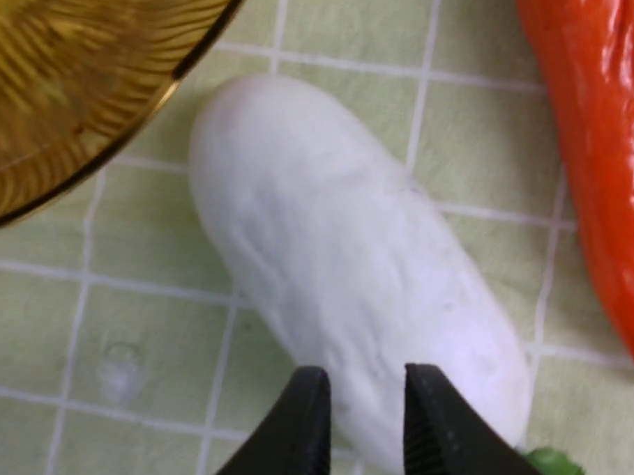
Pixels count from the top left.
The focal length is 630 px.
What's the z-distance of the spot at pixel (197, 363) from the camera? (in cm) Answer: 19.5
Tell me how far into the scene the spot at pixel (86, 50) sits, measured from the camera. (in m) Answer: 0.194
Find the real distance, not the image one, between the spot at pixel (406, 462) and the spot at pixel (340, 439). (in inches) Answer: 3.3
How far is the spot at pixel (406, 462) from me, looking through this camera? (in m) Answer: 0.111
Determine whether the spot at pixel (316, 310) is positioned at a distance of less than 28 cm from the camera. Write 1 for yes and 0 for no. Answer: 1
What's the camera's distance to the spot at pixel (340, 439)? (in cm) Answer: 19.2
